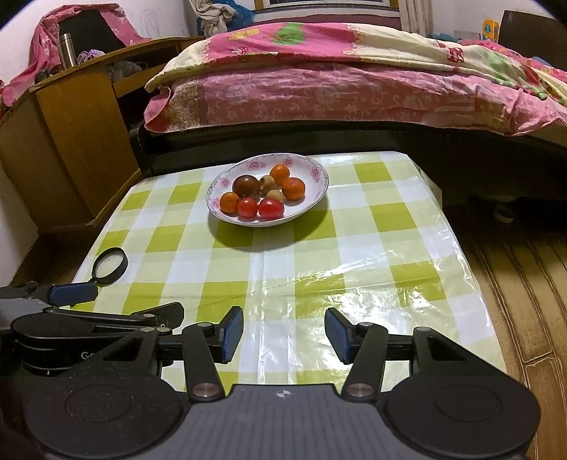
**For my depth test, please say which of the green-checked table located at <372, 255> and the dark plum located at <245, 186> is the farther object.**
the dark plum

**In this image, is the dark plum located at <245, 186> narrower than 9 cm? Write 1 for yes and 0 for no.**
1

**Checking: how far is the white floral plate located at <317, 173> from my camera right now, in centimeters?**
about 39.7 cm

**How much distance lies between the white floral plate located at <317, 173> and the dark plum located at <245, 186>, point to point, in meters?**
about 0.113 m

